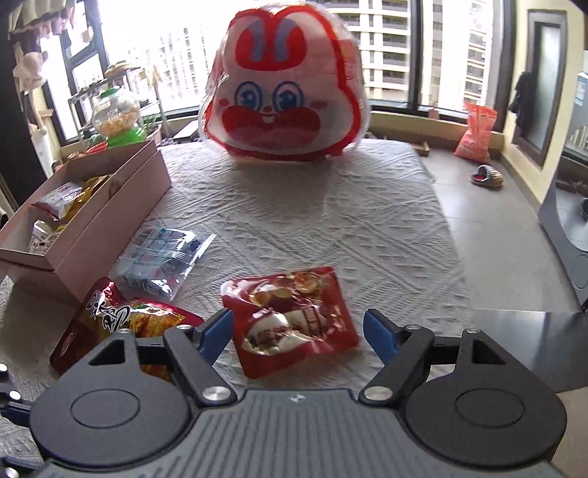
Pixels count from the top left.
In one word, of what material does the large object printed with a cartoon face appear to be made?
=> Plastic.
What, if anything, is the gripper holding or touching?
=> Nothing.
Is the red sachet at pixel [290, 320] less than 100 millimetres from the camera? Return a boolean.
=> false
Please determine how far apart the surface at [328, 270] and the red sachet at pixel [290, 320] are.
=> approx. 48 millimetres
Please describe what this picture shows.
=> A black gripper is positioned before a table bearing several shiny packets, an open box and a large bag with a cartoon face, in a room with windows.
How far away does the surface at [274, 205] sit from the point where this was shot?
=> approx. 272 millimetres
